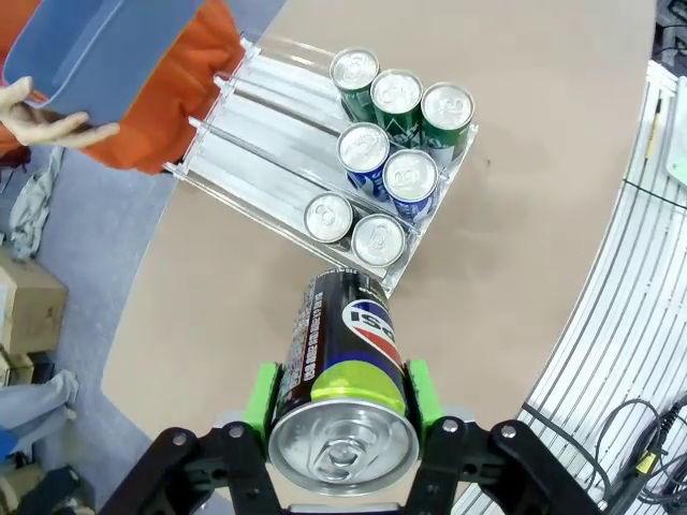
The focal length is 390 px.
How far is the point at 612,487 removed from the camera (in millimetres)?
496

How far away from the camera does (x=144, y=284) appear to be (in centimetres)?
57.0

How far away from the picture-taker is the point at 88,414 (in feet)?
5.37

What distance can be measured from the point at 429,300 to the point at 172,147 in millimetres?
541

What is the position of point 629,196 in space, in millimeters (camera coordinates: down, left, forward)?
(-110, -496, 539)

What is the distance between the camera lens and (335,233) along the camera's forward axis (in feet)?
1.24

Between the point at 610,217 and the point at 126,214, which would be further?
the point at 126,214

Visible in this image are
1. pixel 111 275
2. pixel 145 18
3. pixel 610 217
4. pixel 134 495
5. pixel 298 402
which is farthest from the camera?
pixel 111 275

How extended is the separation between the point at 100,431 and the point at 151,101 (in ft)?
6.12

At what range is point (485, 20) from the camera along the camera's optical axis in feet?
1.58

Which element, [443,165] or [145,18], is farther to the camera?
[443,165]

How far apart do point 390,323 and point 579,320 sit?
1.770 feet

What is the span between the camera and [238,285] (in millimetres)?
532

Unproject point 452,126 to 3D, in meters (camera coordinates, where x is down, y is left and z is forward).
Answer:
(-0.128, -0.102, 0.344)

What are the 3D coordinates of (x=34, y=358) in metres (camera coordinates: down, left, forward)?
(0.557, 1.743, 1.608)

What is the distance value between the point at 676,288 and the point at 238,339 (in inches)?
29.58

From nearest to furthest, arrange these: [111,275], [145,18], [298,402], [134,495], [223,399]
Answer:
[134,495] → [298,402] → [145,18] → [223,399] → [111,275]

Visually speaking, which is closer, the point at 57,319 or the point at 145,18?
the point at 145,18

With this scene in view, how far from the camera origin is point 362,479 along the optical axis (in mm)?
116

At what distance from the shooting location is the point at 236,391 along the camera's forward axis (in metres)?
0.53

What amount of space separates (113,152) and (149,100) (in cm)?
13.4

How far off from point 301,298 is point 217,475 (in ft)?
1.36

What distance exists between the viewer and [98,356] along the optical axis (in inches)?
64.37
